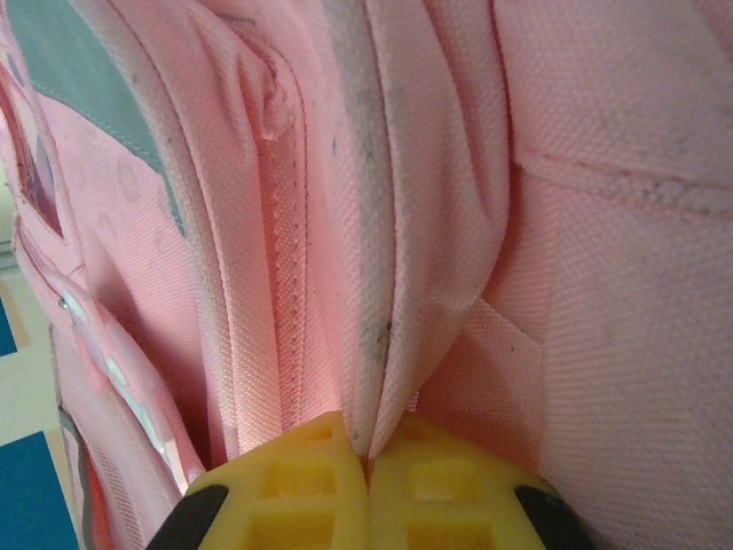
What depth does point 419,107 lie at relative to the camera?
6.2cm

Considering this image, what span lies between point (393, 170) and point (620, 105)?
0.029 m

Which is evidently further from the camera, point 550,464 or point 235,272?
point 235,272

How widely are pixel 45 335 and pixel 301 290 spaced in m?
0.668

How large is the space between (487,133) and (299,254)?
0.043 m

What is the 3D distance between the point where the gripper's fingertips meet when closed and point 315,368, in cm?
1.8

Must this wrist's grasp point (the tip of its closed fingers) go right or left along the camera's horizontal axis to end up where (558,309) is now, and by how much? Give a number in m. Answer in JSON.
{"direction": "right", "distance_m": 0.027}

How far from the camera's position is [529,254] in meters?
0.069

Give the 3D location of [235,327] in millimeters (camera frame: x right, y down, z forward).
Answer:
(-27, 11, 93)

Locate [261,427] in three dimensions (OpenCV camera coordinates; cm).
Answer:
(-2.3, 3.5, 10.2)

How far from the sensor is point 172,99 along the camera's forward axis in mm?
83

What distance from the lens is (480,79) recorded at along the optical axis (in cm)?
6.5

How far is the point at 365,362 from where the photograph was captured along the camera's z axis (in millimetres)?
71

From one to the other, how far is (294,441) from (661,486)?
54 mm

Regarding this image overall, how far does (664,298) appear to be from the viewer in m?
0.052

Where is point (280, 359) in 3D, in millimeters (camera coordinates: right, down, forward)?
(-19, 19, 99)

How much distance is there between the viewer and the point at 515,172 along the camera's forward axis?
69 millimetres

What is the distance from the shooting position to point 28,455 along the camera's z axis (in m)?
0.561

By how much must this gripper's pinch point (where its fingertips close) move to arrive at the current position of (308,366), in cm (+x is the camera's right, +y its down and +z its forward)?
(-1.3, -1.4, 0.3)

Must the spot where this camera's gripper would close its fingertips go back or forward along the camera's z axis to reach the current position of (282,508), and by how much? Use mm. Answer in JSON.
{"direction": "back", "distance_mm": 35}

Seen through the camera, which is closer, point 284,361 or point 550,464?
point 550,464

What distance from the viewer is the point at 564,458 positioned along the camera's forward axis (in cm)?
6.6

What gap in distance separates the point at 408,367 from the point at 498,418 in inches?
0.95

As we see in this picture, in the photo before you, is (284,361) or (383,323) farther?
(284,361)

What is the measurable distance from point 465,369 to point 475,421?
11mm
